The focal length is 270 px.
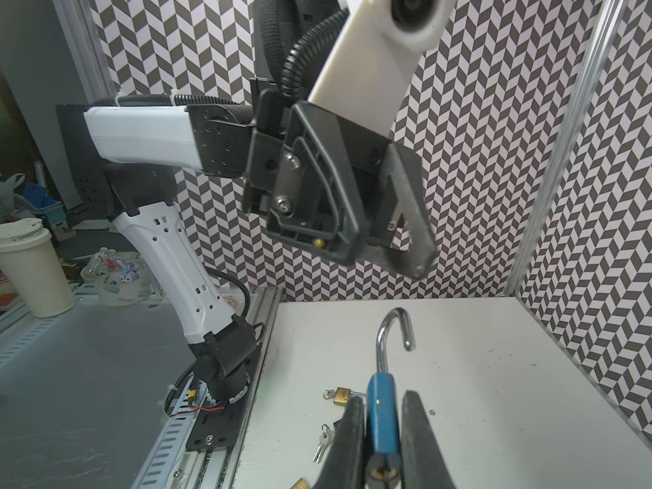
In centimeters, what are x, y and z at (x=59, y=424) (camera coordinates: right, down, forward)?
(-41.1, 26.6, 50.5)

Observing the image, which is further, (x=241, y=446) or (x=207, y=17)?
(x=207, y=17)

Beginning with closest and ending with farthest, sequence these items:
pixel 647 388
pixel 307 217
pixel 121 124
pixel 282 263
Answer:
pixel 307 217 → pixel 121 124 → pixel 647 388 → pixel 282 263

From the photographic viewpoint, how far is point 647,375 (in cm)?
39.8

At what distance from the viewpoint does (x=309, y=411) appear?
49.0 cm

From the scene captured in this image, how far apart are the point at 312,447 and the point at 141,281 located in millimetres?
565

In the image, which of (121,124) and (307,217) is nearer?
(307,217)

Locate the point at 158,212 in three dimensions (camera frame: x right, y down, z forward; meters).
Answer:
(-0.212, -0.036, 0.406)

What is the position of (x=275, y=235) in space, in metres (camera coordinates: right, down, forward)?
(-0.025, -0.004, 0.158)

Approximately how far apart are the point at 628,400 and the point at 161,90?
1.08 metres

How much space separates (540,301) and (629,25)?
0.61 m

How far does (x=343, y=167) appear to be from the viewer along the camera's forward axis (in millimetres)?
120

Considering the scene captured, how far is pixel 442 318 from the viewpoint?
0.68 m

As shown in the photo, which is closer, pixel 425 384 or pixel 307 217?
pixel 307 217

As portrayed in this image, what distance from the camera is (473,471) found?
378 mm

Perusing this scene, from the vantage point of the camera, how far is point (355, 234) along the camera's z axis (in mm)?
106

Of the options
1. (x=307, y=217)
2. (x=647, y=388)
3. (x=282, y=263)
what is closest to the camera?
(x=307, y=217)

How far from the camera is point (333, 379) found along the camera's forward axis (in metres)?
0.54

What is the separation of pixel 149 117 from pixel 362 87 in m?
0.24

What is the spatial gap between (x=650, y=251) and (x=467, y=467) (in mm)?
511

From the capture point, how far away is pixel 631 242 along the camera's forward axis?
0.45 metres

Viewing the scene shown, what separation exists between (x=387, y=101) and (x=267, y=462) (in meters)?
0.49

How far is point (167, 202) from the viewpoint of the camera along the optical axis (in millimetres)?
414
